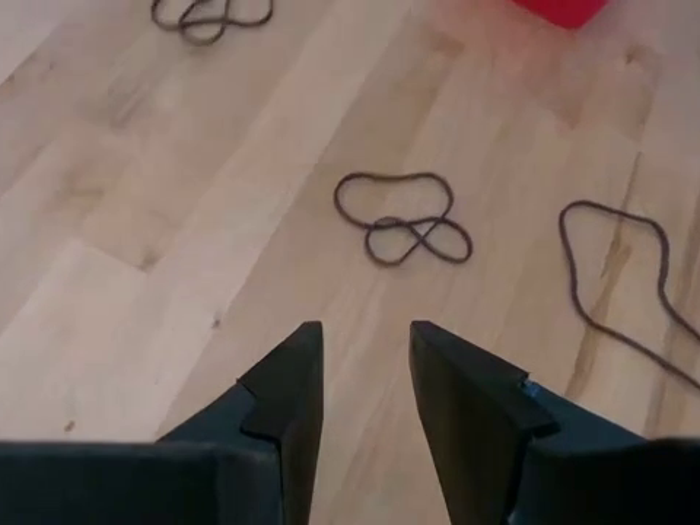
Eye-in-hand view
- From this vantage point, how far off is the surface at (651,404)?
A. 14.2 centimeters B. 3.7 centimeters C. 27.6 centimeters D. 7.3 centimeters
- C.
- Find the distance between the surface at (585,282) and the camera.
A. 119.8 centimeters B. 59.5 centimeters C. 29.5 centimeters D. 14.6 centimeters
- C.
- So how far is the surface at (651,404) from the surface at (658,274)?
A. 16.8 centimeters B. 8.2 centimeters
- B.
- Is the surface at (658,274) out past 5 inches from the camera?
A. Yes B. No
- A.
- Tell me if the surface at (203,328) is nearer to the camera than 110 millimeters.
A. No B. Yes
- A.
